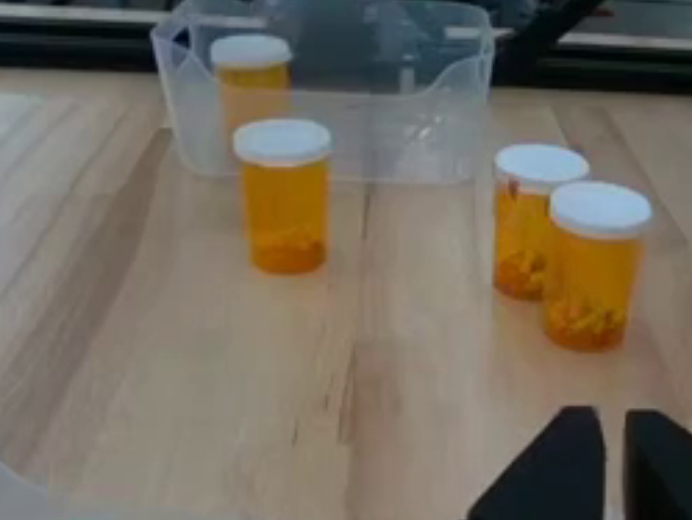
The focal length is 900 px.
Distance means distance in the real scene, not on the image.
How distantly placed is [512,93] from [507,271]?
1.068 feet

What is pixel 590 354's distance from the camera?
1.326 feet

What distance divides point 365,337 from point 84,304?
0.433 ft

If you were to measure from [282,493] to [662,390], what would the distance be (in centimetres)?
16.9

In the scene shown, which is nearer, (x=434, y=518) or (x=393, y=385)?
(x=434, y=518)

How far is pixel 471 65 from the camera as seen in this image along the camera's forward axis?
52.8 cm

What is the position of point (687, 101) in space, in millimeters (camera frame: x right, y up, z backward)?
(285, 135, -722)

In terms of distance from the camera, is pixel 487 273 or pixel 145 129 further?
pixel 145 129

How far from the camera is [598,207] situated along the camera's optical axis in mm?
382

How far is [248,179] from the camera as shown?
45.5cm

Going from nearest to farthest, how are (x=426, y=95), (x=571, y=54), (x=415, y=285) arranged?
(x=415, y=285) → (x=426, y=95) → (x=571, y=54)

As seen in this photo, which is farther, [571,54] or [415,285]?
[571,54]

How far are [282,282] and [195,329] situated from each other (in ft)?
0.18

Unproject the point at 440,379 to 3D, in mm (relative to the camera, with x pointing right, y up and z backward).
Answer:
(41, -52, -391)

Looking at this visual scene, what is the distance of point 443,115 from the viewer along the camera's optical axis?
21.41 inches

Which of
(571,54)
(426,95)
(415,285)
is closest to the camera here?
(415,285)

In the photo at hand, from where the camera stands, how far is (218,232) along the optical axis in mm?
518

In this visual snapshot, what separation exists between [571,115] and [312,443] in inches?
16.71

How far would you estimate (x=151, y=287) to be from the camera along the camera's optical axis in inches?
18.37

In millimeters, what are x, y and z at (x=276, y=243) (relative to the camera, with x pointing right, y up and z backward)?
(-32, 8, -468)

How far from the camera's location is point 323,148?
1.474ft

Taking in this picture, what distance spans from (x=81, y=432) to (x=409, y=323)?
0.483ft

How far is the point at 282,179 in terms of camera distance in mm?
447
